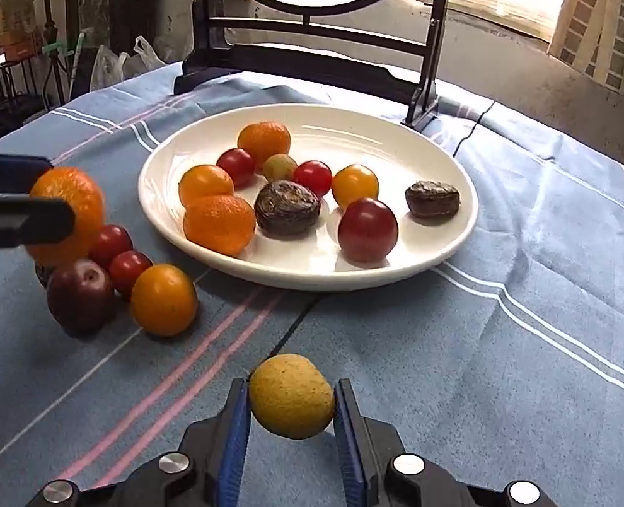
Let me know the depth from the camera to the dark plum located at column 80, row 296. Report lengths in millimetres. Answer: Roughly 180 mm.
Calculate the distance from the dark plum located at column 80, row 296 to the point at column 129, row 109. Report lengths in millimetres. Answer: Roughly 372 mm.
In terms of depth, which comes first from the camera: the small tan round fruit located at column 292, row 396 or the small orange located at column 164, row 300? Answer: The small tan round fruit.
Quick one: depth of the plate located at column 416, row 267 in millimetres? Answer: Roughly 207 mm.
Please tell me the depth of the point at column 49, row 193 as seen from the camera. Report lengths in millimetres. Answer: Roughly 132 mm.
